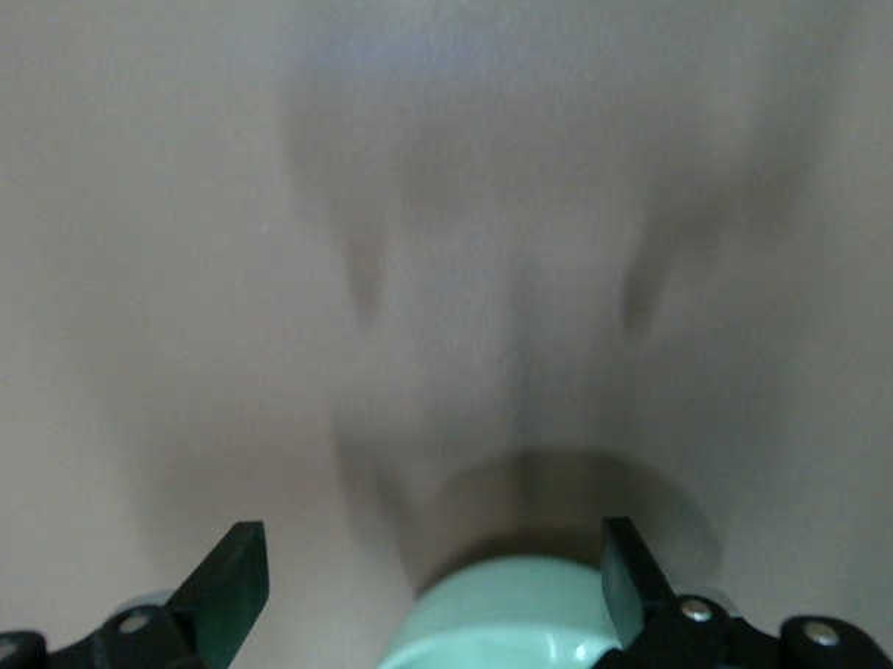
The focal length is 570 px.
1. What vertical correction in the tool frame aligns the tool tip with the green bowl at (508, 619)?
down 0.035 meters
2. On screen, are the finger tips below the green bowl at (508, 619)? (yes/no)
no
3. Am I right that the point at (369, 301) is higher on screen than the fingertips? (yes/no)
yes
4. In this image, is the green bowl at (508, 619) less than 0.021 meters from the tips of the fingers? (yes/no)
no
